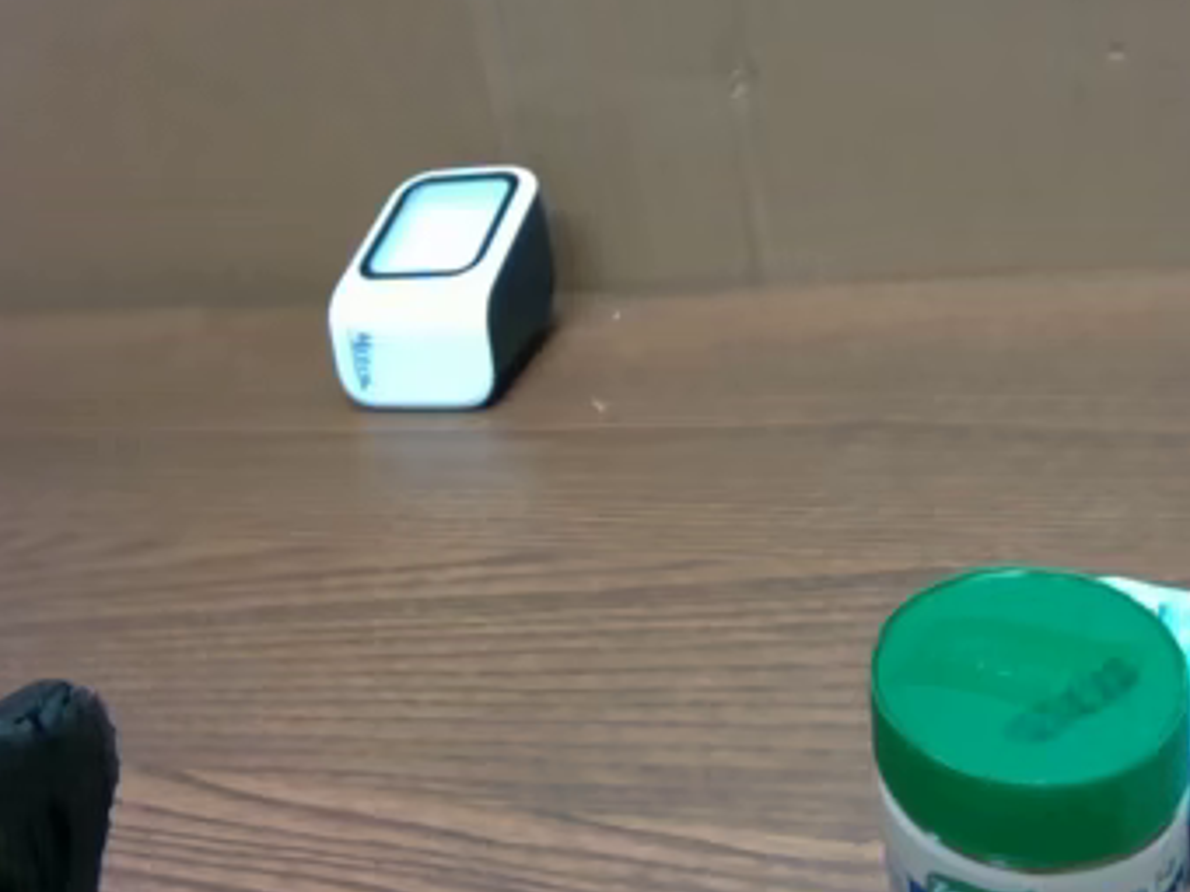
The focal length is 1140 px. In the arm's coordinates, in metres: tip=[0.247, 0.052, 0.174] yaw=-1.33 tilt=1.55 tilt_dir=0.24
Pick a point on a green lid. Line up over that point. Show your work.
Green lid: pixel (1034, 697)
Spot straight below the gripper: below the picture
Gap right in the picture ≈ 0.052 m
Gap up in the picture ≈ 0.106 m
Picture right, in the arm's axes = (cos(yaw), sin(yaw)) = (cos(-1.33), sin(-1.33)) = (0.238, -0.971)
Picture up, in the arm's axes = (-sin(yaw), cos(yaw)) = (0.971, 0.238)
Move = gap right * picture right + gap up * picture up = 0.052 * (0.238, -0.971) + 0.106 * (0.971, 0.238) = (0.115, -0.025) m
Target = tip + move = (0.247, 0.052) + (0.115, -0.025) = (0.362, 0.027) m
Distance to move = sqrt(0.115^2 + (-0.025)^2) = 0.118 m
Already lined up (within 0.02 m)? 0.118 >= 0.02, so no
